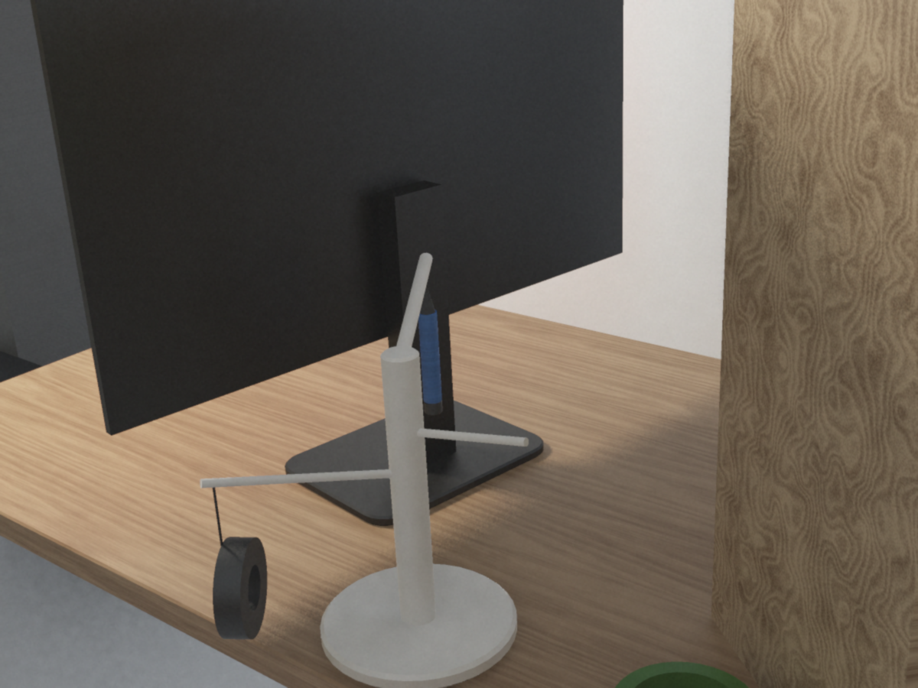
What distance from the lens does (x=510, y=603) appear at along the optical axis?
0.918 meters

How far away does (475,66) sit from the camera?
3.597 ft

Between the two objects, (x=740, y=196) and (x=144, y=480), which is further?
(x=144, y=480)

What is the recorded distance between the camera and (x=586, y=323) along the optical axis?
1.485 metres

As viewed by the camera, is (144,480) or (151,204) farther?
(144,480)

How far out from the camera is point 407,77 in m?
1.046

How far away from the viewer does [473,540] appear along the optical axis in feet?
3.386

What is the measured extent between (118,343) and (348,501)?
27.5 centimetres

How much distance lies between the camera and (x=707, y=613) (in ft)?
3.008

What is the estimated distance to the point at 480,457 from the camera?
1156 mm

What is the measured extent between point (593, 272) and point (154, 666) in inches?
49.29

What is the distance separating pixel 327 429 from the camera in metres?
1.254

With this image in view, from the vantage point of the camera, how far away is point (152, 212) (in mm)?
911

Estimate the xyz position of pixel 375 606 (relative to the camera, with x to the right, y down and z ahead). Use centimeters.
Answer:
(-6.5, 20.4, 92.2)

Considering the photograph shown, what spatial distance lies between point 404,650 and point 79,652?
1586 mm

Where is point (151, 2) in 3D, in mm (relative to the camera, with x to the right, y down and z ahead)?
(-225, -250, 869)

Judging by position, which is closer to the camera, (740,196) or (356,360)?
(740,196)

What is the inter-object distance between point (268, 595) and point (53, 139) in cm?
238.8

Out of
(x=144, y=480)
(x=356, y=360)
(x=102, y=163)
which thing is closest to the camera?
(x=102, y=163)

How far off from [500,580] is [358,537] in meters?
0.145

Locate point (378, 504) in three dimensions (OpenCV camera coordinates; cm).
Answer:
(-7.4, 14.6, 108.0)

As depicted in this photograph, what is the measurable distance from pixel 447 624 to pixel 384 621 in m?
0.049

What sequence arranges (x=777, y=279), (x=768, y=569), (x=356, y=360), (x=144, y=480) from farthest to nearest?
(x=356, y=360), (x=144, y=480), (x=768, y=569), (x=777, y=279)
